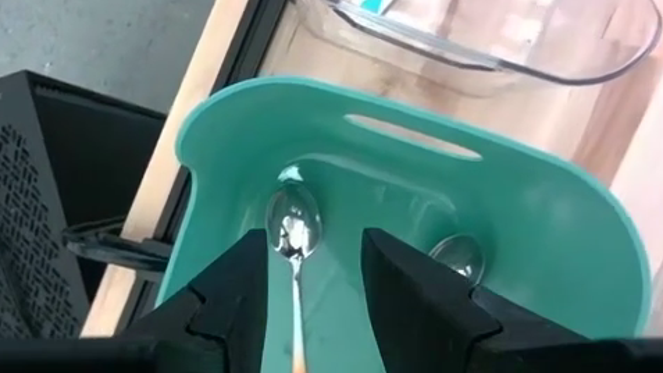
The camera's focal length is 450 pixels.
From the fingertips, how far forward (along the gripper axis) is the spoon @ x=456, y=251 in inches? Just the number. 5.0
Tell me the horizontal and vertical moves to align the end effector with the spoon @ x=456, y=251. Give it in inches. 3.6 to the right, then 2.9 down
